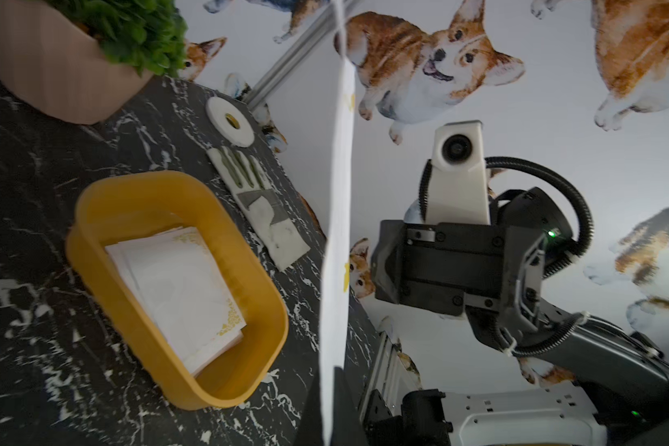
Actual length of the storage box located at (129, 207), please.
a. 19 in
b. 5 in
c. 9 in
d. 39 in
c
Of the stationery paper located at (166, 266) and the white tape roll located at (226, 117), which lies nearer to the camera?
a. the stationery paper
b. the white tape roll
a
Quick one: depth of the storage box located at (129, 207)?
a. 25 in
b. 12 in
b
